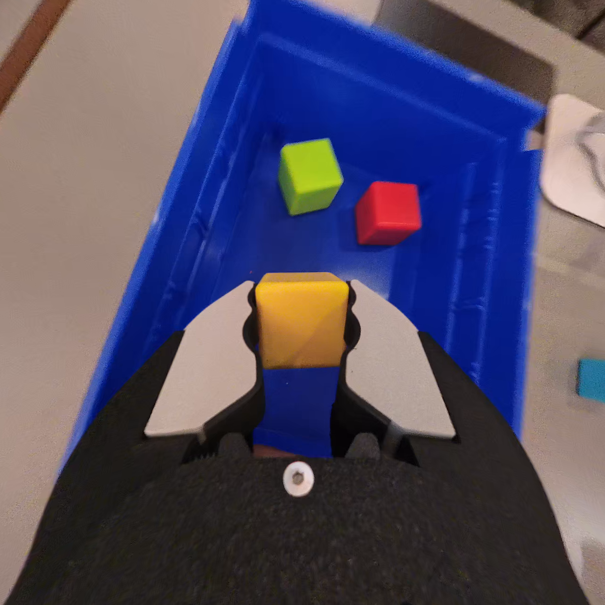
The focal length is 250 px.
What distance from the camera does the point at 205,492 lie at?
0.155 feet

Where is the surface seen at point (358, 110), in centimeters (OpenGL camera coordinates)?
(4.6, 15.5, -20.6)

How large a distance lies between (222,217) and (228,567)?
195 millimetres

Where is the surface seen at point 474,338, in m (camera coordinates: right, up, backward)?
(0.120, -0.025, -0.177)

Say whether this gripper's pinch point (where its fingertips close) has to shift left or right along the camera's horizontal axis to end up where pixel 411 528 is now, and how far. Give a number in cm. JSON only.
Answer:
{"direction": "right", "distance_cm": 2.0}

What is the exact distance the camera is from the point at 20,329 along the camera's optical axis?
0.192 m

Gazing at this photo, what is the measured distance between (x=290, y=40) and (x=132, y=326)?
0.694 feet

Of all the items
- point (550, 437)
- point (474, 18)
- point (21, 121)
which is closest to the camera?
point (21, 121)

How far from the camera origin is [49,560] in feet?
0.139

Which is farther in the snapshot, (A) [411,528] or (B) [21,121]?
(B) [21,121]

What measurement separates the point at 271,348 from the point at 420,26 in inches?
17.11

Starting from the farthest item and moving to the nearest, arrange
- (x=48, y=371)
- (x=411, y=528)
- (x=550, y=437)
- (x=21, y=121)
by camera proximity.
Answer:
(x=550, y=437) > (x=21, y=121) > (x=48, y=371) > (x=411, y=528)

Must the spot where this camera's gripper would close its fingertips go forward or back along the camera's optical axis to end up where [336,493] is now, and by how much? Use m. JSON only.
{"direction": "back", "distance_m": 0.096}

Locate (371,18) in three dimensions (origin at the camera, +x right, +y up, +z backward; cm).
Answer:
(8.1, 33.2, -29.6)

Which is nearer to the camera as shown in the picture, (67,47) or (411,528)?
(411,528)

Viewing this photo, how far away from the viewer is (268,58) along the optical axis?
0.185 meters

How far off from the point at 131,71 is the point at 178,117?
0.059 m

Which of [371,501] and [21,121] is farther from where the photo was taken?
[21,121]

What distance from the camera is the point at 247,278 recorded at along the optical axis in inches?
8.84

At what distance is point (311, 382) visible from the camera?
222mm

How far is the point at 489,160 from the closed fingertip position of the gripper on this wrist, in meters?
0.198

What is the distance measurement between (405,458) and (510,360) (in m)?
0.136

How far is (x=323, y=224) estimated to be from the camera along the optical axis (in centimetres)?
24.5

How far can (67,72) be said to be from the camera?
225 mm

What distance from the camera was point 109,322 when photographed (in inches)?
8.00

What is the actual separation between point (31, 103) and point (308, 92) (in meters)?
0.236

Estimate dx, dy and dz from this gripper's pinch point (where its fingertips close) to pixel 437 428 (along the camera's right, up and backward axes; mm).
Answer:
(34, -40, 82)
